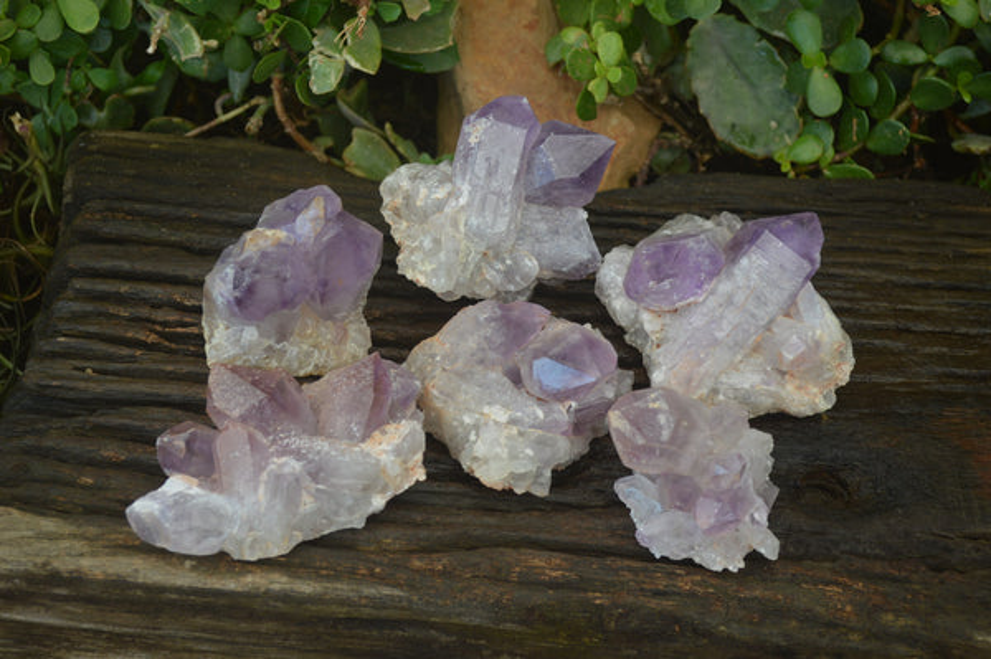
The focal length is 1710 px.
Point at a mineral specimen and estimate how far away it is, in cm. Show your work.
Pixel: (283, 459)
Opposite edges: (128, 519), (415, 407)
Size in the image = √((415 - 128)² + (519 - 407)²) = 308 px
Actual size ≈ 11.3 cm
Depth = focal length × actual size / size in the image = 1710 × 11.3 / 308 = 62.7 cm
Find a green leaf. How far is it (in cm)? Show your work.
Pixel: (740, 86)
Opposite edges: (706, 18), (777, 151)
Size in the image = √((777 - 706)² + (151 - 18)²) = 151 px
Actual size ≈ 6.6 cm
Depth = focal length × actual size / size in the image = 1710 × 6.6 / 151 = 74.7 cm
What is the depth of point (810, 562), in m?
0.64
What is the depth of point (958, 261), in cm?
73.4
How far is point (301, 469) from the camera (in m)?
0.62
